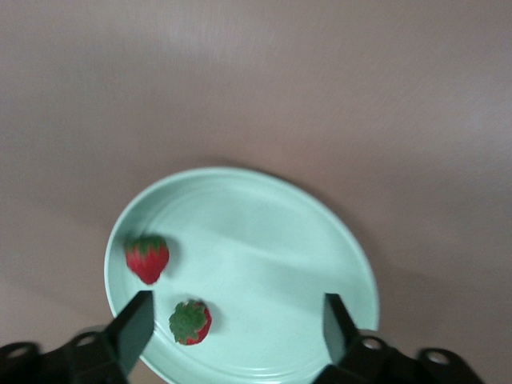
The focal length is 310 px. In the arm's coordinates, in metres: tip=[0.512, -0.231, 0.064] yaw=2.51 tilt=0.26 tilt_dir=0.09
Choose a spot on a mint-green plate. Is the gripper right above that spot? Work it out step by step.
Mint-green plate: pixel (258, 250)
Going straight down, the gripper lands at: (262, 257)
Gap right in the image ≈ -0.003 m
Gap up in the image ≈ 0.005 m
Image right, in the arm's axes = (cos(yaw), sin(yaw)) = (cos(2.51), sin(2.51)) = (-0.807, 0.590)
Image up, in the arm's axes = (-sin(yaw), cos(yaw)) = (-0.590, -0.807)
Move = gap right × image right + gap up × image up = -0.003 × (-0.807, 0.590) + 0.005 × (-0.590, -0.807) = (-0.001, -0.006) m
New position = tip + move = (0.512, -0.231) + (-0.001, -0.006) = (0.511, -0.237) m
Distance to move = √((-0.001)² + (-0.006)²) = 0.006 m
Lined up (within 0.02 m)? 0.006 < 0.02, so yes
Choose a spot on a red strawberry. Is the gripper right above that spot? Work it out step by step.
Red strawberry: pixel (146, 254)
Going straight down, the gripper lands at: (262, 257)
Gap right in the image ≈ -0.084 m
Gap up in the image ≈ 0.003 m
Image right, in the arm's axes = (cos(yaw), sin(yaw)) = (cos(2.51), sin(2.51)) = (-0.807, 0.590)
Image up, in the arm's axes = (-sin(yaw), cos(yaw)) = (-0.590, -0.807)
Move = gap right × image right + gap up × image up = -0.084 × (-0.807, 0.590) + 0.003 × (-0.590, -0.807) = (0.066, -0.052) m
New position = tip + move = (0.512, -0.231) + (0.066, -0.052) = (0.578, -0.283) m
Distance to move = √(0.066² + (-0.052)²) = 0.084 m
Lined up (within 0.02 m)? 0.084 ≥ 0.02, so no
